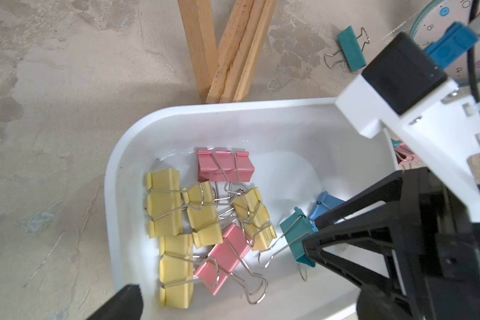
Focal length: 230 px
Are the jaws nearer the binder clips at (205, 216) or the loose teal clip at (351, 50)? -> Closer one's the binder clips.
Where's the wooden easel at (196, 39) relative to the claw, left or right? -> The answer is left.
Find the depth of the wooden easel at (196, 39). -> The wooden easel at (196, 39) sits about 0.154 m away.
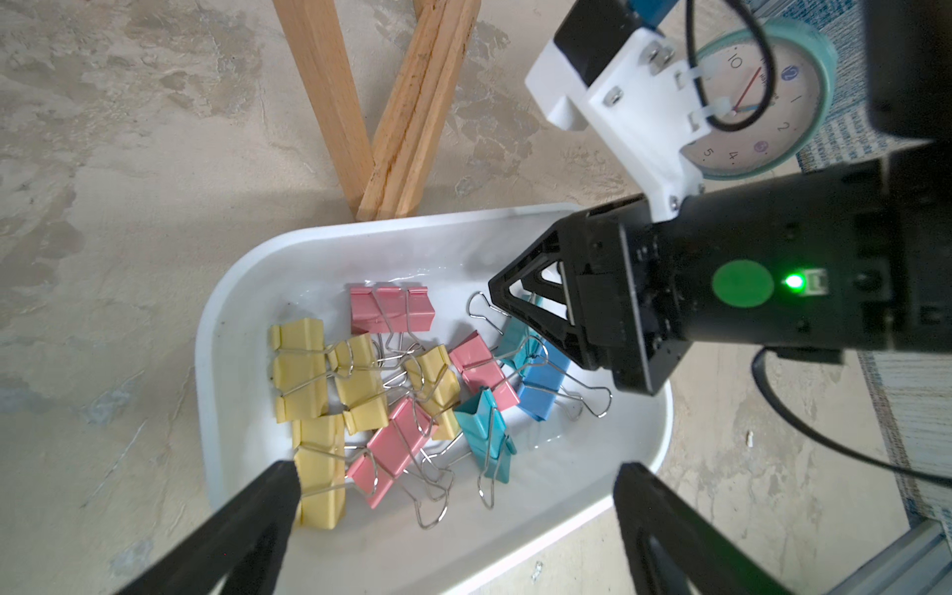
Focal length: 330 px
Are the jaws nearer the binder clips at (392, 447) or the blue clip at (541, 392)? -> Closer one's the binder clips.
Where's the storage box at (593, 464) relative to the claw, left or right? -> The answer is right.
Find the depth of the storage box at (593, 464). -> The storage box at (593, 464) sits about 0.212 m away.
